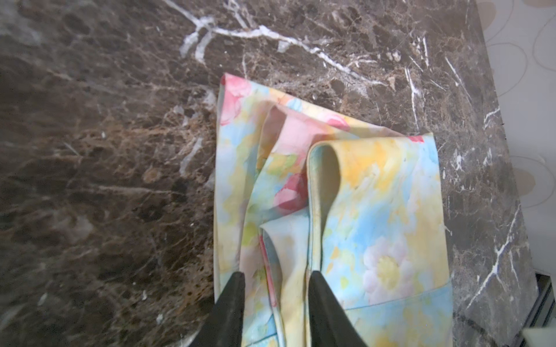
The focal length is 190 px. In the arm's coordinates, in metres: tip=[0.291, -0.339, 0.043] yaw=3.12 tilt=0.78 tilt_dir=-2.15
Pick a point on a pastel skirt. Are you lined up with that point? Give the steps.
Pastel skirt: at (376, 210)
Where the gripper would land if lowered straight down: (261, 273)
Gap right in the picture ≈ 0.079 m
Gap up in the picture ≈ 0.032 m
Picture right, in the arm's axes = (cos(yaw), sin(yaw)) = (cos(3.12), sin(3.12)) = (-1.000, 0.022)
Picture up, in the arm's axes = (-sin(yaw), cos(yaw)) = (-0.022, -1.000)
Move = gap right * picture right + gap up * picture up = 0.079 * (-1.000, 0.022) + 0.032 * (-0.022, -1.000) = (-0.080, -0.030) m
New position = tip + move = (0.291, -0.339) + (-0.080, -0.030) = (0.211, -0.369) m
Length of the move = sqrt((-0.080)^2 + (-0.030)^2) = 0.085 m
Lined up (within 0.02 m)? 0.085 >= 0.02, so no
